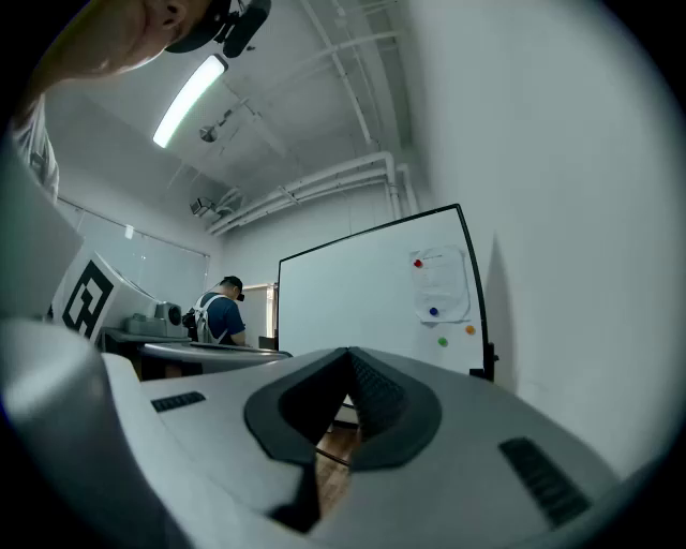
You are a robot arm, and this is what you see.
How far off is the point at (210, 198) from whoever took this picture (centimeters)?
Roughly 234.9 centimeters from the viewpoint.

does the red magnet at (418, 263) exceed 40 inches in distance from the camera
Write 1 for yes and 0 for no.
0

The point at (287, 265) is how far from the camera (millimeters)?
Looks like 1137 millimeters.

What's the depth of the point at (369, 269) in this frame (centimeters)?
Around 76.7 centimeters.

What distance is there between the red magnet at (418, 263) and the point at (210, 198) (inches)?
It's about 140.5 inches.

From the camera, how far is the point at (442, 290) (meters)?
It's 0.570 meters away.

